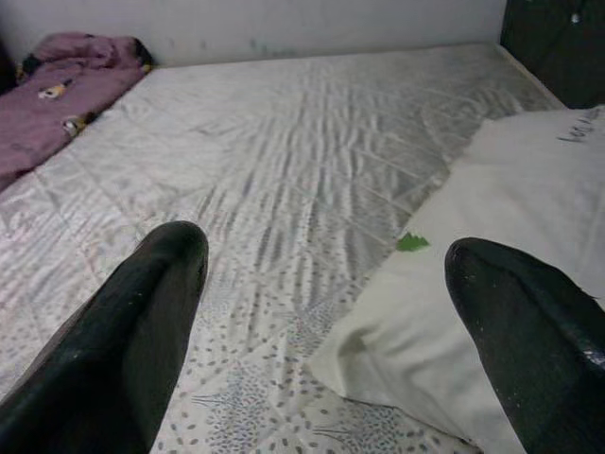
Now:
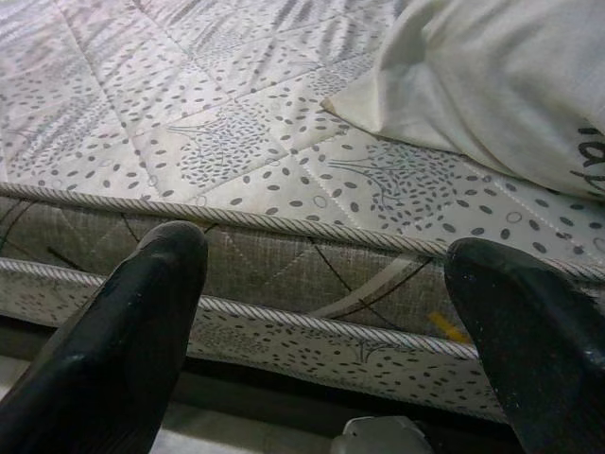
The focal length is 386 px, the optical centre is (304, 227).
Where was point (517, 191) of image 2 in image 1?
[440, 445]
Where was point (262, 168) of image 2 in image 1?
[268, 440]
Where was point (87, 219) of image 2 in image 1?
out of view
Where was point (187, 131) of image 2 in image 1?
[208, 402]
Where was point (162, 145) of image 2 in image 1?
[191, 418]
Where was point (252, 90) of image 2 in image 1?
[249, 349]
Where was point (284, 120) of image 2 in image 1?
[277, 385]
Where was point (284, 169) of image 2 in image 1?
[283, 440]
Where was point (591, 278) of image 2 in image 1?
out of view
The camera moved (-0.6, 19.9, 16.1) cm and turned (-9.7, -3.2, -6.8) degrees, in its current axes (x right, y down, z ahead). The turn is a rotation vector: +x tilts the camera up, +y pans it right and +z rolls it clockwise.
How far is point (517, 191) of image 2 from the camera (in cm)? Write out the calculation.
In image 1: (440, 445)
Lens distortion: small
Without the rotation = (440, 445) rotated by (9.7, 3.2, 6.8) degrees = (431, 383)
Disparity in y = 383 - 191 = 192 px
Pixels from centre = 383 - 227 = 156 px
Depth = (focal length * move down - pixels from centre * move ahead) / disparity = (386 * 19.9 - 156 * 16.1) / 192 = (7681.4 - 2511.6) / 192 = 5169.8 / 192 = 26.9 cm
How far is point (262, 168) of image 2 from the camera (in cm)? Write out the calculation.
In image 1: (268, 440)
Lens distortion: small
Without the rotation = (268, 440) rotated by (9.7, 3.2, 6.8) degrees = (272, 357)
Disparity in y = 357 - 168 = 189 px
Pixels from centre = 357 - 227 = 130 px
Depth = (focal length * move down - pixels from centre * move ahead) / disparity = (386 * 19.9 - 130 * 16.1) / 189 = (7681.4 - 2093) / 189 = 5588.4 / 189 = 29.6 cm
